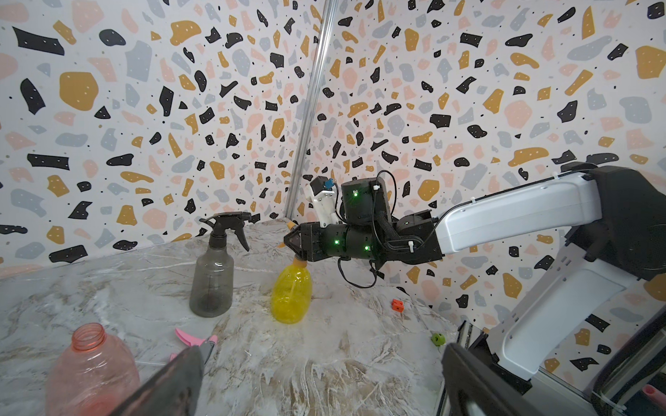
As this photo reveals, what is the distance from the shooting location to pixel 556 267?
362 millimetres

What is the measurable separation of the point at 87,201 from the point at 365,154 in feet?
2.368

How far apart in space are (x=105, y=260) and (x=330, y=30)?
34.09 inches

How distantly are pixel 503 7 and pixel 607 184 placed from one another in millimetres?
504

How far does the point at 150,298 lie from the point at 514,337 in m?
0.650

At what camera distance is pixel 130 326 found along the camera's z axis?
401mm

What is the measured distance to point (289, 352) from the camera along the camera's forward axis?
0.451m

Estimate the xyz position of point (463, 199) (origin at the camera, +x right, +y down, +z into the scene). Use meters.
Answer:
(0.355, -0.019, 0.679)

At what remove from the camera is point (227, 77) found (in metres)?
0.636

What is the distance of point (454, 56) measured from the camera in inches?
25.59

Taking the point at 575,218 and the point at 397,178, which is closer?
the point at 575,218

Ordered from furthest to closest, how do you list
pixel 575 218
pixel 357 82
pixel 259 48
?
pixel 357 82 → pixel 259 48 → pixel 575 218

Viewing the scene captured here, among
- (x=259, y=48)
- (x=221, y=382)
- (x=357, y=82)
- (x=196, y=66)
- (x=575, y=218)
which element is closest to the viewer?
(x=575, y=218)

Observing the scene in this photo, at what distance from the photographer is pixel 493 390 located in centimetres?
6.8

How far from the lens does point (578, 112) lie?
0.543 metres

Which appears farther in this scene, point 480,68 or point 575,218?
point 480,68

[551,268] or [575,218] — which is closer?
[575,218]

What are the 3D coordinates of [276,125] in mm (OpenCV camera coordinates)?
(-194, -258, 828)

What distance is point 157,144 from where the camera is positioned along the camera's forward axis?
21.91 inches

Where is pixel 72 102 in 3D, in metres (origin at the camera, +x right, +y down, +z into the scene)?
(-0.466, -0.177, 0.423)

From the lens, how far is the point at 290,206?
1016 millimetres

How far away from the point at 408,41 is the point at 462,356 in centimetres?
80.2

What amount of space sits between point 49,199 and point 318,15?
2.681 ft
